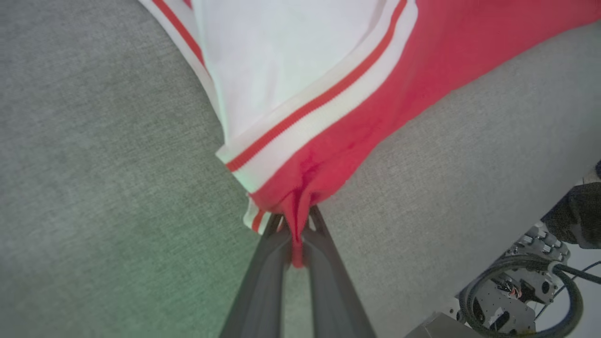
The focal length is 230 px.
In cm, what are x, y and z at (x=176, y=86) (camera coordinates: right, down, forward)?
(-5.5, -3.2, 10.0)

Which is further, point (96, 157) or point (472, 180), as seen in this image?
point (472, 180)

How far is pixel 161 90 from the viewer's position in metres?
0.099

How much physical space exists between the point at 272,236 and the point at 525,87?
19.4 centimetres

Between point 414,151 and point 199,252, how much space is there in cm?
12.1

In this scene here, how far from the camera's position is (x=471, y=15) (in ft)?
0.447

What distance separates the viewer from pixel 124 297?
0.305ft

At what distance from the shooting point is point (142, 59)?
98 millimetres

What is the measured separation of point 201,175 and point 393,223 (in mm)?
102

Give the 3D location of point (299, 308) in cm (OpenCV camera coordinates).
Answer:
(0.0, 7.4, 11.2)

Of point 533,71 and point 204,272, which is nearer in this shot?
point 204,272

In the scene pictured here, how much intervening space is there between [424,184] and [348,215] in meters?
0.050

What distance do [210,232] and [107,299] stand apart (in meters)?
0.051

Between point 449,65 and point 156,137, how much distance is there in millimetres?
158

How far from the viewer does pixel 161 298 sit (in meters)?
0.096

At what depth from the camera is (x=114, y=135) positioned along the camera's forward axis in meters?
0.094

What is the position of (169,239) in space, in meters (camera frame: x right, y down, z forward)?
(-0.057, 0.035, 0.097)

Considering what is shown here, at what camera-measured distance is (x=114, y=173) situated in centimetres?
9.3

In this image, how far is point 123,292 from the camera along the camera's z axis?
93mm

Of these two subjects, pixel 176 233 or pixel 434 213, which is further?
pixel 434 213

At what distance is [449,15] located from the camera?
128mm
